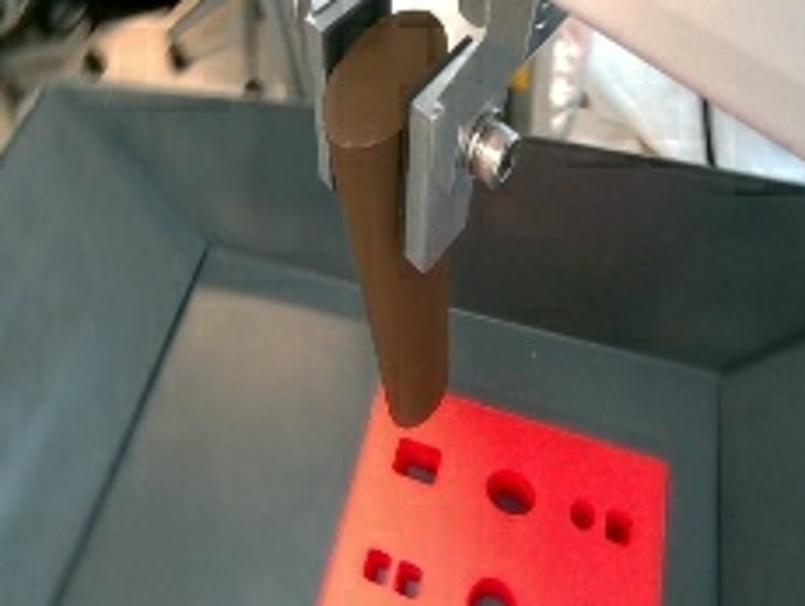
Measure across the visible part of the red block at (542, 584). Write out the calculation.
Real span ≈ 23.5 cm
Edge pixels: (331, 574), (660, 590)
Span in pixels = √((660 − 331)² + (590 − 574)²) = 329 px
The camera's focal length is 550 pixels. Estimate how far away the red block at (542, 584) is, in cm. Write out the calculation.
Depth = focal length × real span ÷ span in pixels = 550 × 23.5 ÷ 329 = 39.3 cm
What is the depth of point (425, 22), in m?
0.130
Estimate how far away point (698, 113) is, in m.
0.465
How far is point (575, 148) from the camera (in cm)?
42.5
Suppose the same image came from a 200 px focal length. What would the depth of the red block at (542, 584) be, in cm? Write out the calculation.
Depth = focal length × real span ÷ span in pixels = 200 × 23.5 ÷ 329 = 14.3 cm
